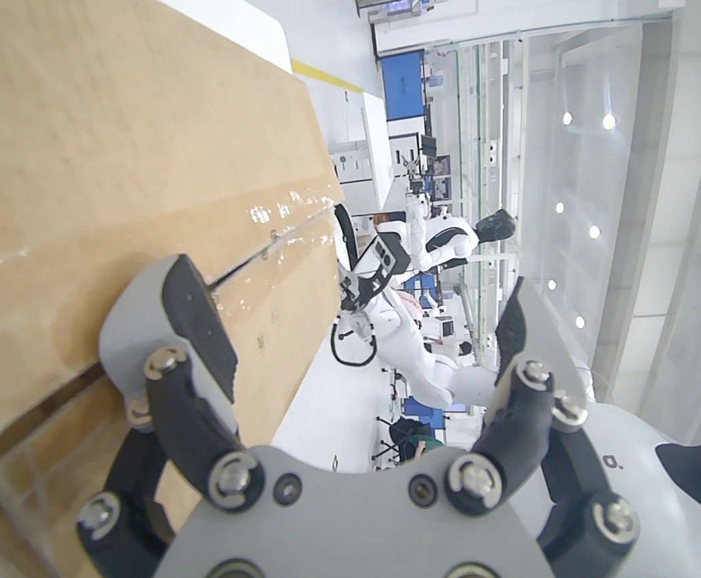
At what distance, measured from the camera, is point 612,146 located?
637.0 cm

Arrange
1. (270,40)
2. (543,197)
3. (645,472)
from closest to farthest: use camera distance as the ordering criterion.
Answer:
1. (645,472)
2. (270,40)
3. (543,197)

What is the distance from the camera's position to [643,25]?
5.277m

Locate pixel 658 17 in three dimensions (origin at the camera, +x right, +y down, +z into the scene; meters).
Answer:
(5.659, -4.958, 4.783)

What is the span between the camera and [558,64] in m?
6.469

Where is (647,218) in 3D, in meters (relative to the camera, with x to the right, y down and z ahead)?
(6.034, -1.404, 6.051)

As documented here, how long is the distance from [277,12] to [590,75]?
24.635 feet

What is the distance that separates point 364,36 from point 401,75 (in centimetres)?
173.0

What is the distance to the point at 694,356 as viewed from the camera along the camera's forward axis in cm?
556.6

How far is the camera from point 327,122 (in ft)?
10.220

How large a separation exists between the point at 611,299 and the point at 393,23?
7764 mm

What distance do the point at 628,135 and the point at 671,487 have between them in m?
8.625

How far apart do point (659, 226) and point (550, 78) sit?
3959mm

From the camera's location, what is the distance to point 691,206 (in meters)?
5.624

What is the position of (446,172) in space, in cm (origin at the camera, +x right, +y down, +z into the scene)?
(263.0, -316.2, 848.5)

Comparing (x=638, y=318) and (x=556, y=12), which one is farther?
(x=638, y=318)

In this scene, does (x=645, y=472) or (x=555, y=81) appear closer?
(x=645, y=472)

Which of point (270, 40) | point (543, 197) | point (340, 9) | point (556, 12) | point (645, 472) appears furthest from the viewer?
point (543, 197)

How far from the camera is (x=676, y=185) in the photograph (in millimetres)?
5563

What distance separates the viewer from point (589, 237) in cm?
728.7

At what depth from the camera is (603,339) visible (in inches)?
297.95

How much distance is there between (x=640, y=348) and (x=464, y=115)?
6.816 meters

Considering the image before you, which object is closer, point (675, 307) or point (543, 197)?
point (675, 307)
